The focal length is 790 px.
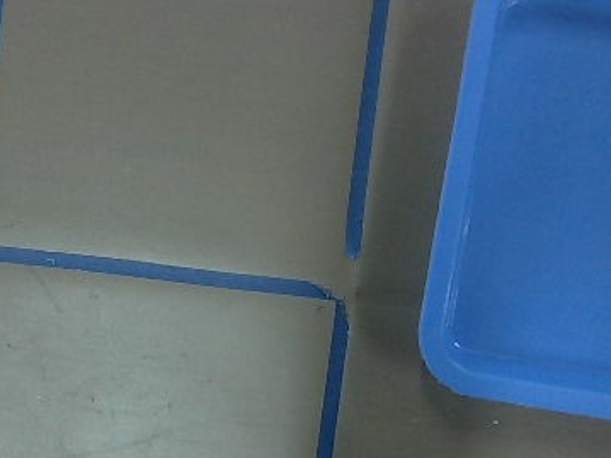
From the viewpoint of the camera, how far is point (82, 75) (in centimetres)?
49.9

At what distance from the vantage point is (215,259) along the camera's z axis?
0.499 meters

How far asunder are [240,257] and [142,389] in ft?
0.347

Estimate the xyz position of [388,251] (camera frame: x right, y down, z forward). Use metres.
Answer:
(0.052, 0.014, 0.502)

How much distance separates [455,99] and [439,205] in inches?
3.07

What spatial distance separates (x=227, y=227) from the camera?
0.499m

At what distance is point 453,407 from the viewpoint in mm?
499

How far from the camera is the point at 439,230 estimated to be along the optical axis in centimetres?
46.8

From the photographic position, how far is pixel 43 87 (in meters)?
0.498

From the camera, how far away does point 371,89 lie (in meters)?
0.505

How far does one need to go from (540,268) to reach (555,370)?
2.52 inches

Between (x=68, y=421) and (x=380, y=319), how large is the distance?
211 millimetres

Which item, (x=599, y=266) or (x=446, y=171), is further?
(x=599, y=266)

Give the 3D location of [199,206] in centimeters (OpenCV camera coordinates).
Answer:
(-6.7, -1.4, 49.9)

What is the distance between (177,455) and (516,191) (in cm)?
27.0

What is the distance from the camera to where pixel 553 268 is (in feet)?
1.648

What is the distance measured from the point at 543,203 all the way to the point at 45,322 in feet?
1.060

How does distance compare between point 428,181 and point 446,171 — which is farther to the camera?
point 428,181

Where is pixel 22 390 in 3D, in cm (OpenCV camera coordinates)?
(-18.3, 10.5, 49.2)

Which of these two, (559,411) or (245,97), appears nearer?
(559,411)

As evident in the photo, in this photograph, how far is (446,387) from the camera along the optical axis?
50.0 cm
